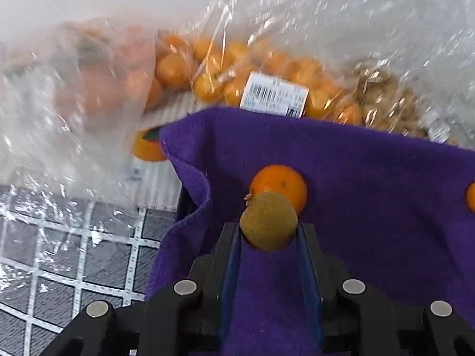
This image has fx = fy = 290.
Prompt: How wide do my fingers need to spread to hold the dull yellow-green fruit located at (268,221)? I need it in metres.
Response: 0.022

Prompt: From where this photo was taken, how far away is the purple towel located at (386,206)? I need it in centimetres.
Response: 23.5

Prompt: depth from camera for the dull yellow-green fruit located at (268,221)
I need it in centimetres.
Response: 11.2

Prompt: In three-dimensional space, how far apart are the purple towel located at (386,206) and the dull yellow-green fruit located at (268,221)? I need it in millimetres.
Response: 161

